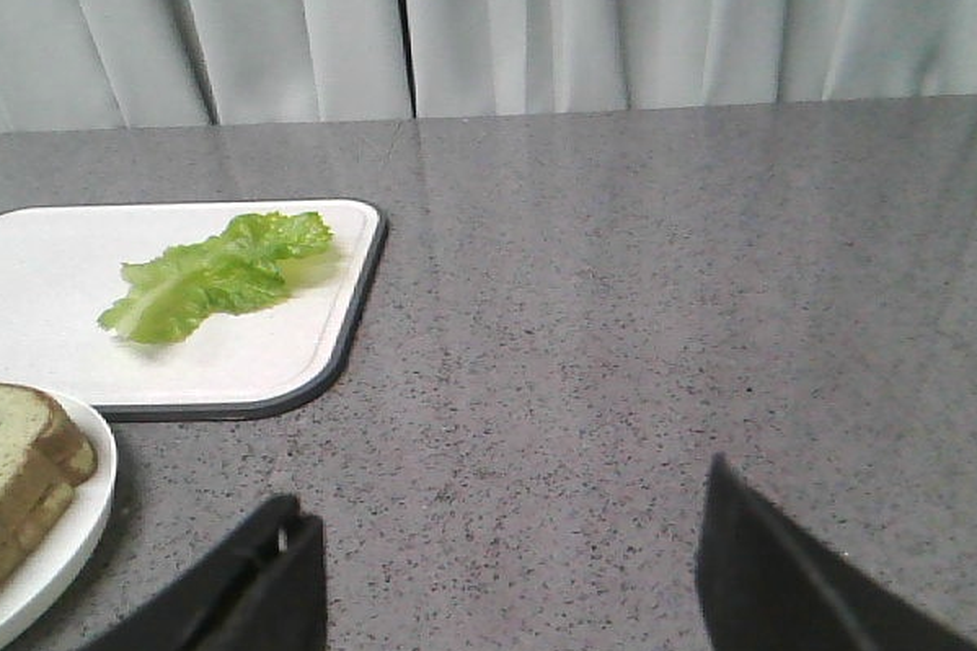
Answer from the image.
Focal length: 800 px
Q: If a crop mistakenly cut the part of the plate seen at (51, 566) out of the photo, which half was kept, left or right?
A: Right.
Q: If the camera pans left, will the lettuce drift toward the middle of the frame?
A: Yes.
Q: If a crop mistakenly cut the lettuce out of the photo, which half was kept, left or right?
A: Right.
